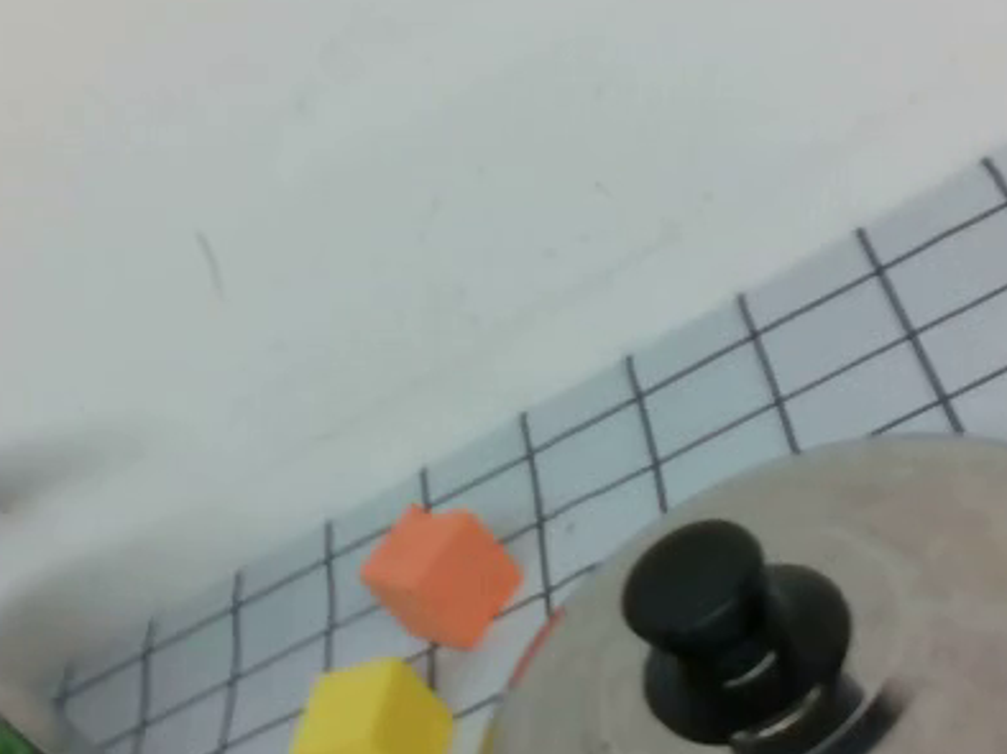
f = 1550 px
Would a 10 cm slot accommodate the dark knob at pixel 745,632 widthwise? True or false?
True
Next, the distance between the lid at pixel 862,630 and the dark knob at pixel 745,632.
Close to 3.1 cm.
what depth is the dark knob at pixel 745,632 at
Around 37.2 cm.
